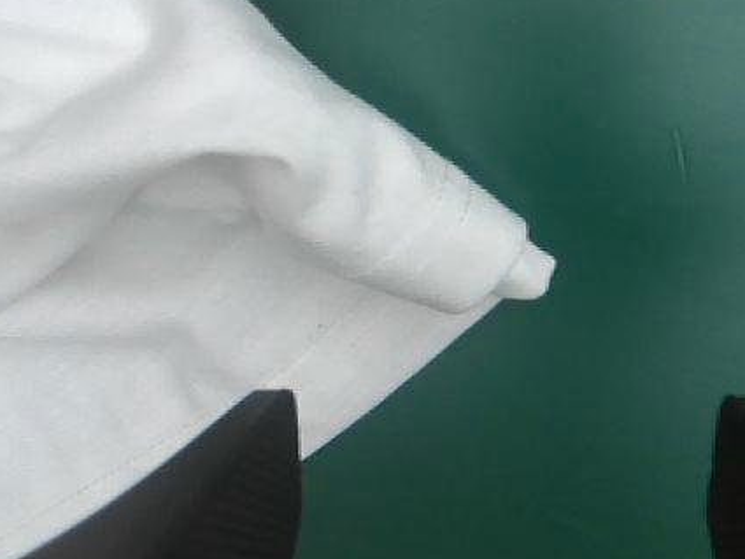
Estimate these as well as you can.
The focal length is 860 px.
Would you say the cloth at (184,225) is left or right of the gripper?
Left
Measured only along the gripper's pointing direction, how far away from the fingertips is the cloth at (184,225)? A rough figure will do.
7 centimetres
